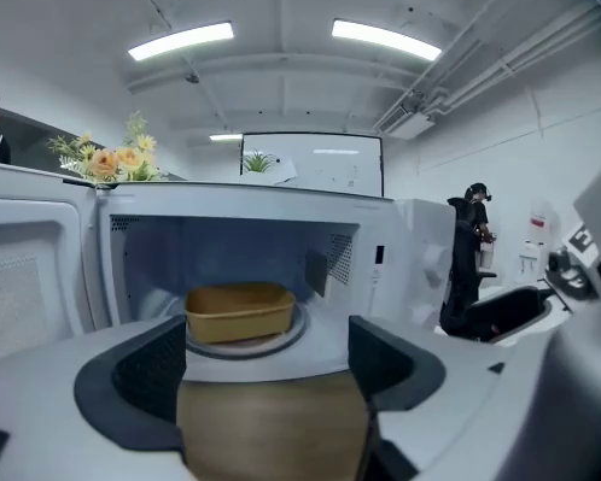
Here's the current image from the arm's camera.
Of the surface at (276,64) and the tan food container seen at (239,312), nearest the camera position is the tan food container seen at (239,312).
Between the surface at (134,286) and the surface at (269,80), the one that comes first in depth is the surface at (134,286).
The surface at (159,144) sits 290.3 cm from the camera.
